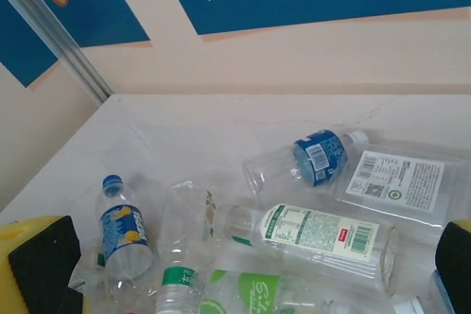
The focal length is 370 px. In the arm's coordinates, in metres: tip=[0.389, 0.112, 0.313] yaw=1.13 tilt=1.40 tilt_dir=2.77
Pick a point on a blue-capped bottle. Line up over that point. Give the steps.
Blue-capped bottle: pixel (128, 253)
Going straight down, the gripper lands: below the image
Error right in the image ≈ -0.255 m
Error up in the image ≈ 0.183 m
Image right, in the arm's axes = (cos(yaw), sin(yaw)) = (cos(1.13), sin(1.13)) = (0.427, 0.904)
Image up, in the arm's axes = (-sin(yaw), cos(yaw)) = (-0.904, 0.427)
Move = error right × image right + error up × image up = -0.255 × (0.427, 0.904) + 0.183 × (-0.904, 0.427) = (-0.274, -0.152) m
Goal = tip + move = (0.389, 0.112) + (-0.274, -0.152) = (0.115, -0.040) m
Length of the move = √((-0.274)² + (-0.152)²) = 0.313 m
Already lined up (within 0.02 m)? 0.313 ≥ 0.02, so no
